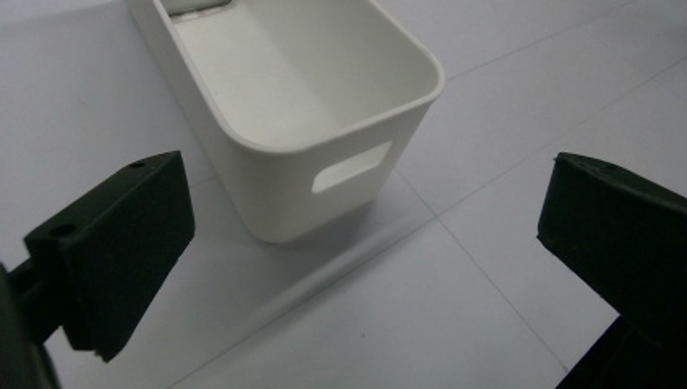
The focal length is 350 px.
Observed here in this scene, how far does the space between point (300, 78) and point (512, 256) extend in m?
0.19

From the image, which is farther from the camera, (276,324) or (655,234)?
(276,324)

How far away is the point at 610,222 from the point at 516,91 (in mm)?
269

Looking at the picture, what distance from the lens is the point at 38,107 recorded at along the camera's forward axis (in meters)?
0.22

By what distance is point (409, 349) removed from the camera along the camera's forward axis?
7.02 inches

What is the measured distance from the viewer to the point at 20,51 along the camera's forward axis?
240 millimetres

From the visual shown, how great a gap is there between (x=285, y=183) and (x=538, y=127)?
241mm

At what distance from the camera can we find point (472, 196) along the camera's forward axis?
236 mm

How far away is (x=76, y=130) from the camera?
0.704 feet

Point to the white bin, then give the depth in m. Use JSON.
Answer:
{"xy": [308, 114], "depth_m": 0.248}

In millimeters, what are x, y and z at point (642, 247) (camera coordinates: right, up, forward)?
(56, -10, 65)

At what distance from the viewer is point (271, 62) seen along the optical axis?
27.0 cm

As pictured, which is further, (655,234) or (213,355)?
(213,355)

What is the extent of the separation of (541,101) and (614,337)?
0.19 m

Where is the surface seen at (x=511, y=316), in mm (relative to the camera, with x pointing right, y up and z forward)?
(94, -69, 196)

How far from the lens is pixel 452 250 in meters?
0.21

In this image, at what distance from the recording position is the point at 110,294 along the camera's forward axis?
0.203 feet

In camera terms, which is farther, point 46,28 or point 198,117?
point 46,28
